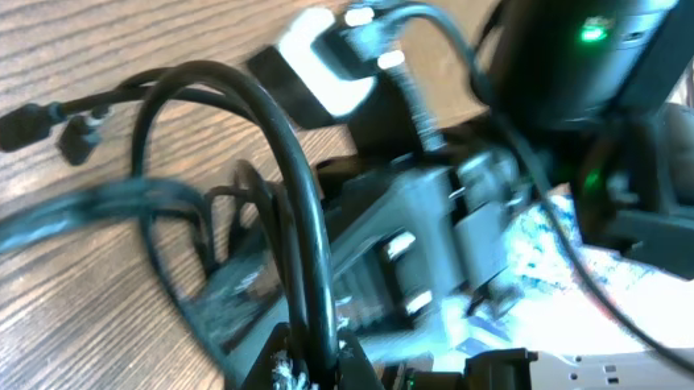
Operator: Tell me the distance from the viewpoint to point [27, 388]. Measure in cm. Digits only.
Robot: 18.4
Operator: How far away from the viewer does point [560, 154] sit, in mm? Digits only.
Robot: 195
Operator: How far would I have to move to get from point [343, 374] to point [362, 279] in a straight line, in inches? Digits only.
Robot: 2.8
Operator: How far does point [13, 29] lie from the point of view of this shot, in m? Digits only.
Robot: 0.208
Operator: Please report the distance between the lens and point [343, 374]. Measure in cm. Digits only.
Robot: 7.0
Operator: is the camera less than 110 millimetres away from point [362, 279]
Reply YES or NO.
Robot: NO.
